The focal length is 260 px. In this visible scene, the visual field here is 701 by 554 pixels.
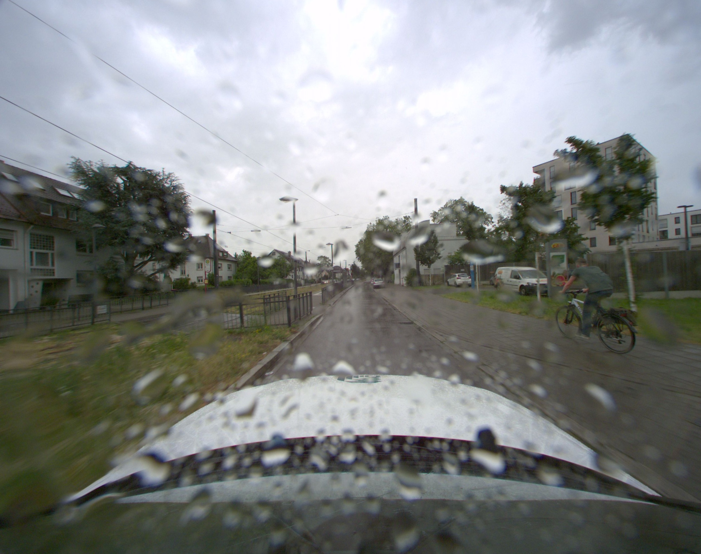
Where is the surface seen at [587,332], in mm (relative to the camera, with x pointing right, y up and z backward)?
(4489, -1098, -5075)

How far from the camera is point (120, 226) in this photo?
21394 millimetres

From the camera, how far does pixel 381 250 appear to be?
58.6 meters

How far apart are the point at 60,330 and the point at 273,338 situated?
9.53 meters

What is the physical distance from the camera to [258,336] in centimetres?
664

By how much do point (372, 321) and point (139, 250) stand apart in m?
25.5

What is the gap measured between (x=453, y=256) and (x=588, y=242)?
3111 cm

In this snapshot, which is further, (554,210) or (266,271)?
(266,271)

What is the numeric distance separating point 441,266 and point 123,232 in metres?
35.4

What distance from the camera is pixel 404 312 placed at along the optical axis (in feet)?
37.5

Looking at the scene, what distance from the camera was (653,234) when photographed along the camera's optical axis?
4680 cm

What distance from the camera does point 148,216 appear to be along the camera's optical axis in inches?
867

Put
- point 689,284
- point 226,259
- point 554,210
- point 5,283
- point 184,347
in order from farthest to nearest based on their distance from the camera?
1. point 226,259
2. point 5,283
3. point 689,284
4. point 554,210
5. point 184,347

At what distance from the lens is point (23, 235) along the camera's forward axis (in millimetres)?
19302

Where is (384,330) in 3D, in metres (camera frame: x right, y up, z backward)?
(0.86, -1.60, -7.71)

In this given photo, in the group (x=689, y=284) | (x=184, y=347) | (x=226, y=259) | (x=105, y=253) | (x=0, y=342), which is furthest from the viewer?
(x=226, y=259)

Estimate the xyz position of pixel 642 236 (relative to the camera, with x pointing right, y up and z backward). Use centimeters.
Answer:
(4741, 630, -4323)

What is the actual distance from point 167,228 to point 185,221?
8.06 feet

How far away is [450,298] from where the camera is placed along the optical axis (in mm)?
15836

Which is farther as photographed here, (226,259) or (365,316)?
(226,259)

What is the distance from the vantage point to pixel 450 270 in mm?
31993

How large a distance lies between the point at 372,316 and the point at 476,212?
11.5 m
